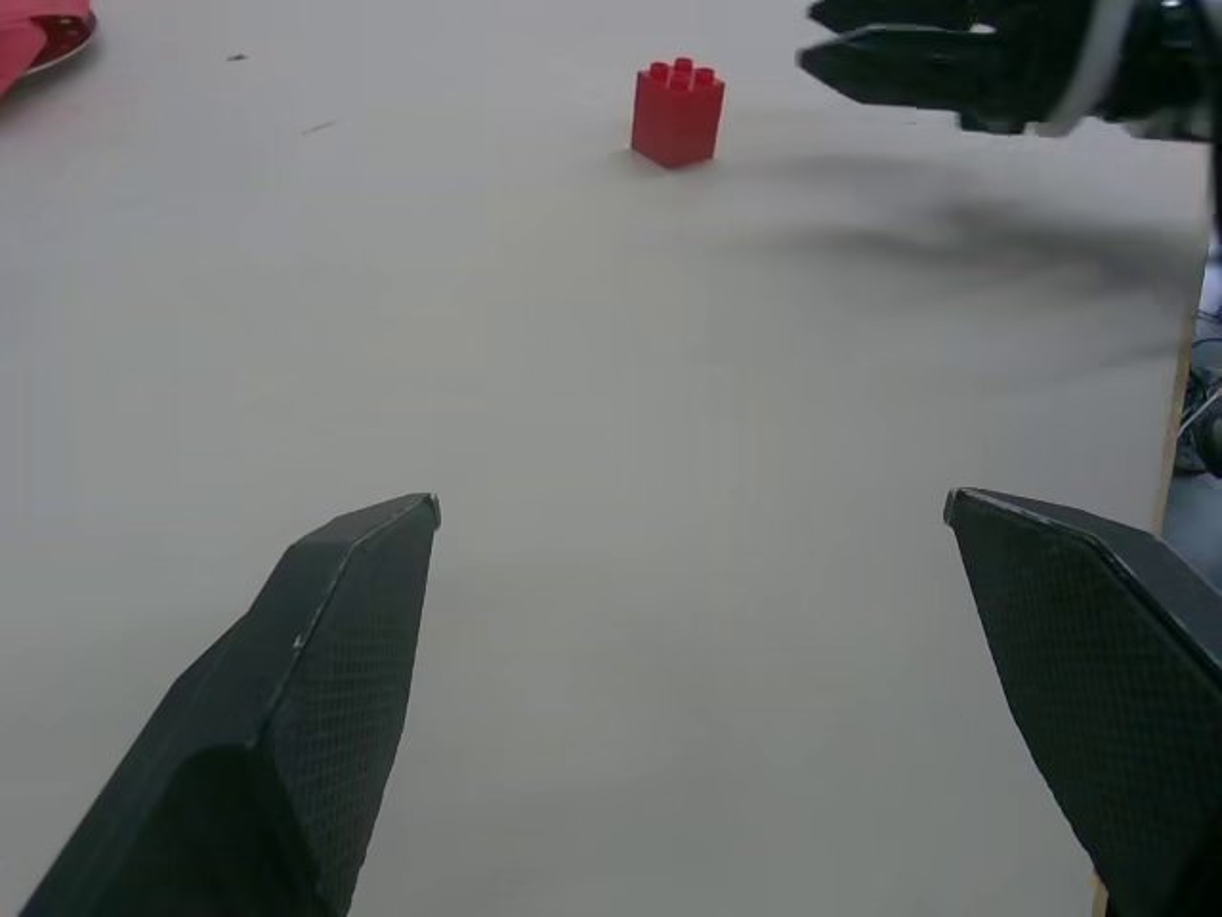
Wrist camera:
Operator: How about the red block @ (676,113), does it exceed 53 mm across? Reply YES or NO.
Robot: NO
